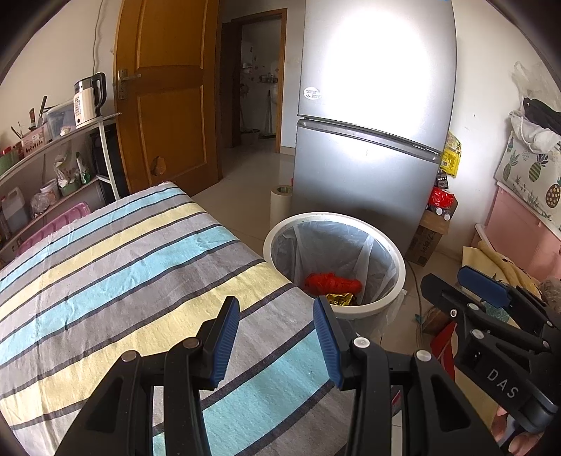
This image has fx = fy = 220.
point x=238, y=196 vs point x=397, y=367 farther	Point x=238, y=196
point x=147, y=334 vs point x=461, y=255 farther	Point x=461, y=255
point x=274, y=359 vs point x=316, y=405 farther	Point x=274, y=359
